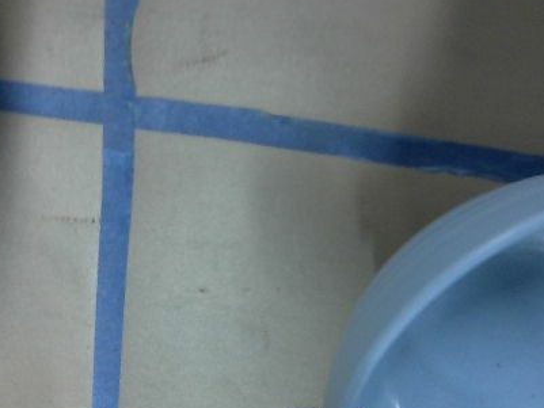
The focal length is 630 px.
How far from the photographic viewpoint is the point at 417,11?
17.8 centimetres

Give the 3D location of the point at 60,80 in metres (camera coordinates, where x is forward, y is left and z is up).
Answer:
(0.194, 0.065, 0.038)

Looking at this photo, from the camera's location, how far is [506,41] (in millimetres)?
179

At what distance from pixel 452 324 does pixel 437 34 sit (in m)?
0.087

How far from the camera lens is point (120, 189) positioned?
0.671 ft

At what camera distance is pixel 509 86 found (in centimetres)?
18.3

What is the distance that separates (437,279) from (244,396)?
0.115 metres

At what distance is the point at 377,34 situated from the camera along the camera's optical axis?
0.595ft

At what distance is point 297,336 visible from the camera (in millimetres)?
218

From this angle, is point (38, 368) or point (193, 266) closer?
point (193, 266)

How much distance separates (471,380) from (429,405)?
16 millimetres

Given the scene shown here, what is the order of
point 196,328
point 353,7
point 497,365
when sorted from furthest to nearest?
point 196,328 → point 497,365 → point 353,7

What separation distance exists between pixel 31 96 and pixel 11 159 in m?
0.023

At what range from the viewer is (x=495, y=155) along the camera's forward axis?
0.190 meters

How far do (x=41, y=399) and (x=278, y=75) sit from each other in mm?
152

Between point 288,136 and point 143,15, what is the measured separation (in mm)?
55

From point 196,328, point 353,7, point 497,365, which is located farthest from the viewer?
point 196,328

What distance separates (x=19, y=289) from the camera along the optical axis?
0.221 meters

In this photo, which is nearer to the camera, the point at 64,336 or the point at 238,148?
the point at 238,148

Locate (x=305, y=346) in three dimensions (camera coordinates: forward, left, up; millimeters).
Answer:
(219, -12, -50)

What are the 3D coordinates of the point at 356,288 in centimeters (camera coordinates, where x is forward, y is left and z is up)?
(20.9, -2.8, -2.8)

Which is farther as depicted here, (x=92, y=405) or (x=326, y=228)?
(x=92, y=405)

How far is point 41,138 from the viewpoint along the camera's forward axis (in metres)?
0.201
